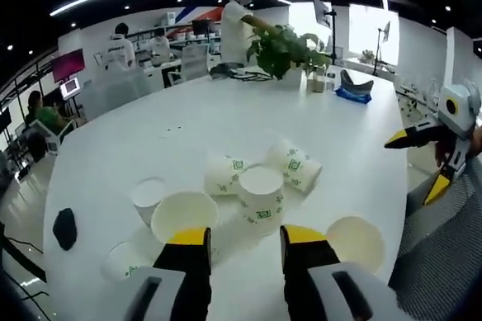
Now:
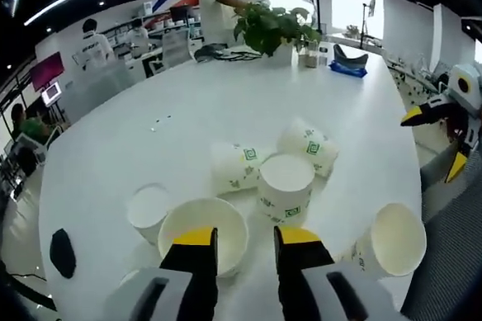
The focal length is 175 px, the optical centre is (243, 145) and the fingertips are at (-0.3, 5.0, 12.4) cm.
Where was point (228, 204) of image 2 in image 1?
[211, 199]
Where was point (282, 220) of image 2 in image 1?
[255, 221]
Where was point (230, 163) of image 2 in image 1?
[220, 170]
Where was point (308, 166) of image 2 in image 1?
[279, 177]
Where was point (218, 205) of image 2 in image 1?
[203, 198]
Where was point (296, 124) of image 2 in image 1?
[283, 143]
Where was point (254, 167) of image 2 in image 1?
[239, 175]
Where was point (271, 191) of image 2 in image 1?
[246, 194]
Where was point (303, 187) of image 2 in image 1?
[269, 193]
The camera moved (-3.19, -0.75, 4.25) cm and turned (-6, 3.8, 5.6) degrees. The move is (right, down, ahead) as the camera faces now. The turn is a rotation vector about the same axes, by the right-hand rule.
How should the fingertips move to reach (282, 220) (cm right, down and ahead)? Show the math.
Match in image 1: (255, 221)
Lens distortion: small
Without the rotation = (255, 221) rotated by (6, -3.8, -5.6) degrees = (249, 199)
Parallax in x = 249 - 282 = -33 px
Pixels from centre = 249 - 243 = 6 px
Depth = (focal length * move right - pixels from centre * move ahead) / parallax = (175 * (-3.19) - 6 * 4.25) / (-33) = (-558.25 - 25.5) / (-33) = -583.75 / (-33) = 17.7 cm
Right of the camera ≈ 4.3 cm
Down from the camera ≈ 8.4 cm
Offset = (right, down, depth) - fingertips = (4.3, 8.4, 17.7) - (-0.3, 5.0, 12.4) = (4.6, 3.4, 5.3) cm
Between the fingers? no
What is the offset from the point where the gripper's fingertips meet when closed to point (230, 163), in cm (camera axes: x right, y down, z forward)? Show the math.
Match in image 1: (220, 170)
Lens distortion: small
Without the rotation = (220, 170) rotated by (6, -3.8, -5.6) degrees = (210, 154)
Parallax in x = 210 - 230 = -20 px
Pixels from centre = 210 - 243 = -33 px
Depth = (focal length * move right - pixels from centre * move ahead) / parallax = (175 * (-3.19) - (-33) * 4.25) / (-20) = (-558.25 - (-140.25)) / (-20) = -418 / (-20) = 20.9 cm
Right of the camera ≈ -1.6 cm
Down from the camera ≈ 2.3 cm
Offset = (right, down, depth) - fingertips = (-1.6, 2.3, 20.9) - (-0.3, 5.0, 12.4) = (-1.3, -2.7, 8.5) cm
Between the fingers? no
